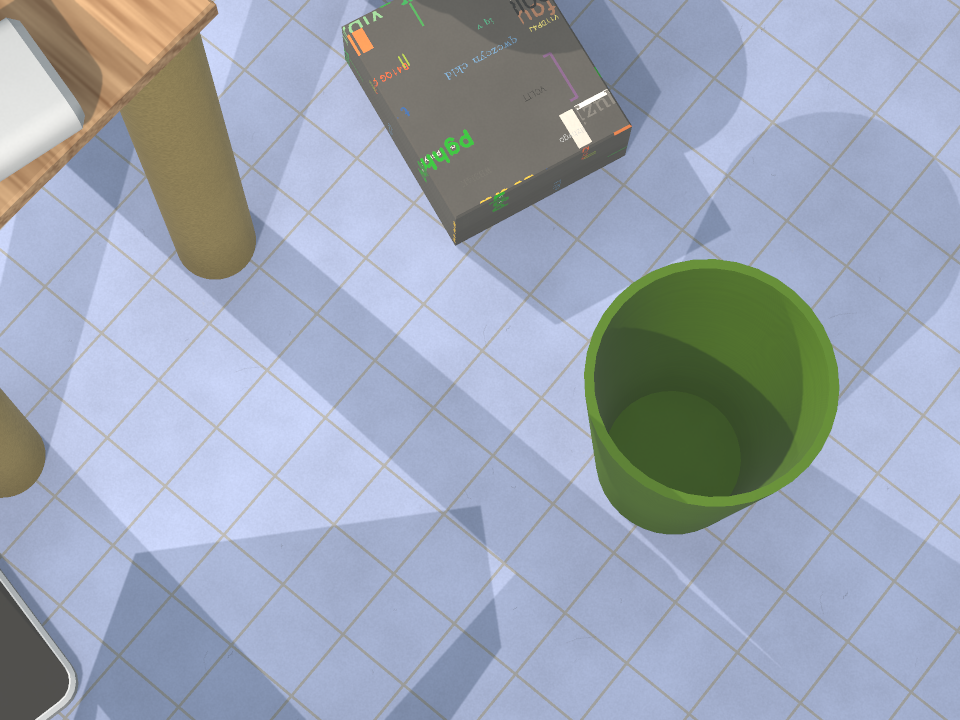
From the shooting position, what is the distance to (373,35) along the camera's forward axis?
2.421 ft

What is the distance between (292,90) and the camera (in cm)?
76.5

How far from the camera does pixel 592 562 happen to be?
72.2cm

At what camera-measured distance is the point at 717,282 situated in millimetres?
641

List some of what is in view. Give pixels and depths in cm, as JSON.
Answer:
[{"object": "box", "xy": [485, 103], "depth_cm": 73.2}]

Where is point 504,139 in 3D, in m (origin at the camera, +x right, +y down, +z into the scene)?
(0.009, -0.078, 0.729)

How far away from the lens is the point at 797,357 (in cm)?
64.8

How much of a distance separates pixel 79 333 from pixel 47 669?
0.399 ft

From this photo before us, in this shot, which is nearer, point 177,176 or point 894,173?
point 177,176

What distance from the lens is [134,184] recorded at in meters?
0.755

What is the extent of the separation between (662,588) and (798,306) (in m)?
0.136

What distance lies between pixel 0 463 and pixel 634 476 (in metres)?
0.216

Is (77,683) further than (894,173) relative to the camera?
No

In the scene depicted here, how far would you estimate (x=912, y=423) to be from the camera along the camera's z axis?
2.417 feet

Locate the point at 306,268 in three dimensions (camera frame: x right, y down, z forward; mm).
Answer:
(-63, -33, 748)

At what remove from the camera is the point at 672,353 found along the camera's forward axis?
0.699 m

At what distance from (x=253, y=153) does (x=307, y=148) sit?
20 millimetres

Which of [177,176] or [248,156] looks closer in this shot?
[177,176]
